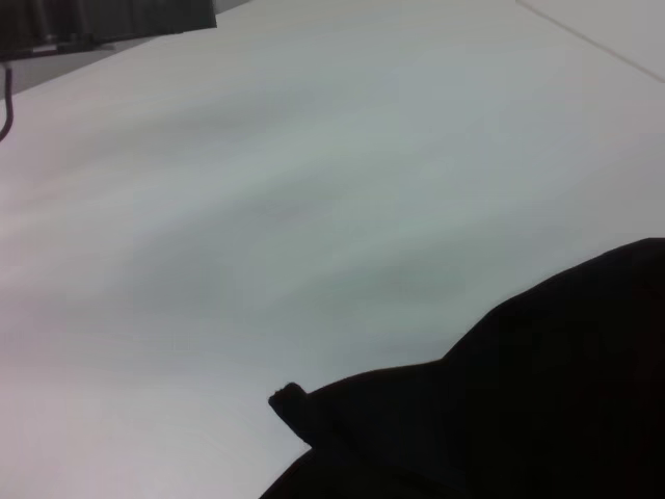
The spot at (213, 93) sits 533 mm from the camera.
From where the picture was taken, the spot at (91, 262) is about 417 mm away.
From the viewpoint of this photo, the spot at (369, 87) is 497 mm away.
The depth of the spot at (19, 406) is 349 mm.
From the lens, the spot at (202, 383) is about 336 mm away.
Relative to the camera, the spot at (21, 86) sits at a depth of 594 mm.
